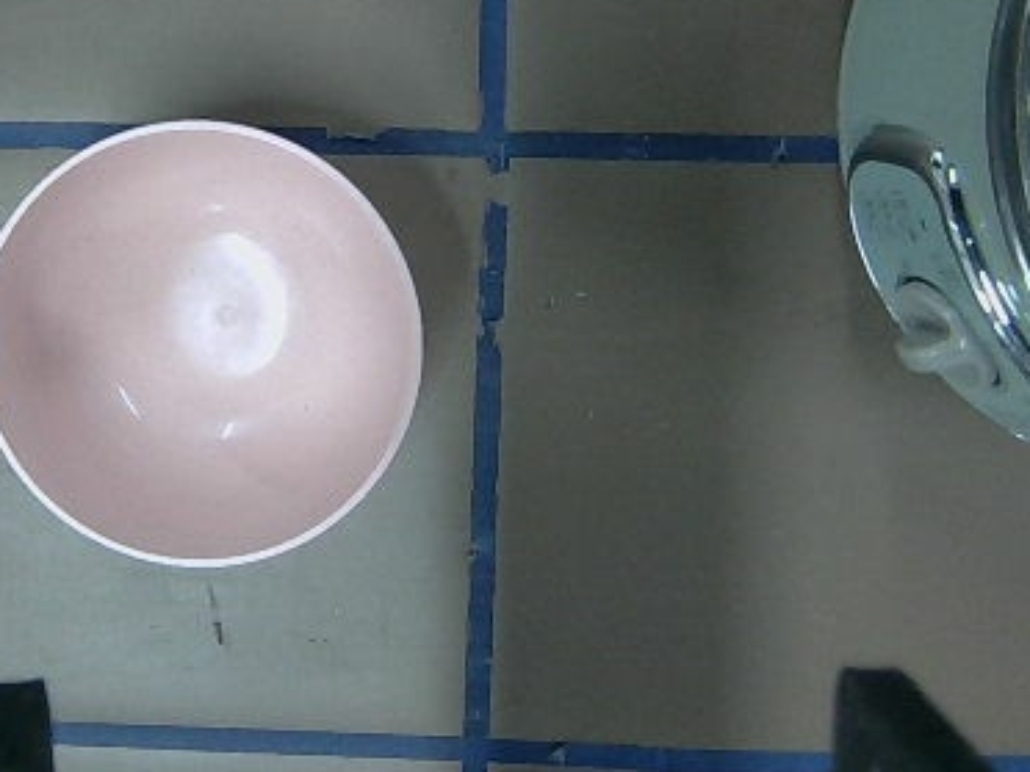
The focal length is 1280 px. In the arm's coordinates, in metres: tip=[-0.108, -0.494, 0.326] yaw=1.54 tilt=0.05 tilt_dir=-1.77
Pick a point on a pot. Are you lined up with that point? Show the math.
Pot: pixel (1025, 92)
Going straight down, the gripper lands at: (416, 353)
Gap right in the picture ≈ 0.165 m
Gap up in the picture ≈ 0.081 m
Picture right, in the arm's axes = (cos(yaw), sin(yaw)) = (cos(1.54), sin(1.54)) = (0.031, 1.000)
Picture up, in the arm's axes = (-sin(yaw), cos(yaw)) = (-1.000, 0.031)
Move = gap right × picture right + gap up × picture up = 0.165 × (0.031, 1.000) + 0.081 × (-1.000, 0.031) = (-0.076, 0.168) m
New position = tip + move = (-0.108, -0.494) + (-0.076, 0.168) = (-0.184, -0.326) m
Length of the move = √((-0.076)² + 0.168²) = 0.184 m
Lined up (within 0.02 m)? 0.184 ≥ 0.02, so no
